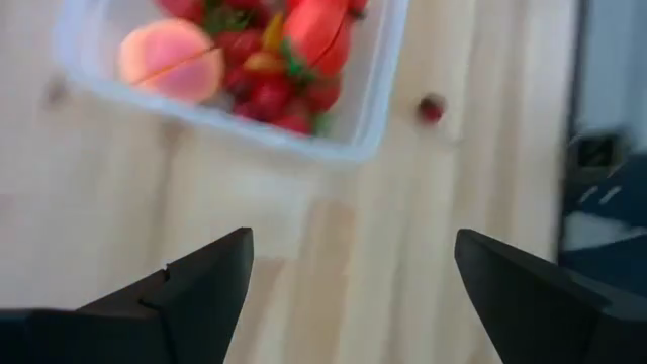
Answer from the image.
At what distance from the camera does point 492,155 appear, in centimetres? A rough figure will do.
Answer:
Maybe 32 centimetres.
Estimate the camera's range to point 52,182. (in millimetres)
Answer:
Depth: 195 millimetres.
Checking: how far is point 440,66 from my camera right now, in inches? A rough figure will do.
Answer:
12 inches, roughly.
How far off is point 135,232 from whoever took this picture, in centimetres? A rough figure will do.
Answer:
It's roughly 21 centimetres from the lens.
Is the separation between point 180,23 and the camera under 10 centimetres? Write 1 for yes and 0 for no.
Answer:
0
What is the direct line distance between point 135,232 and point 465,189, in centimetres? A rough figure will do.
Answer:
Just about 27 centimetres.
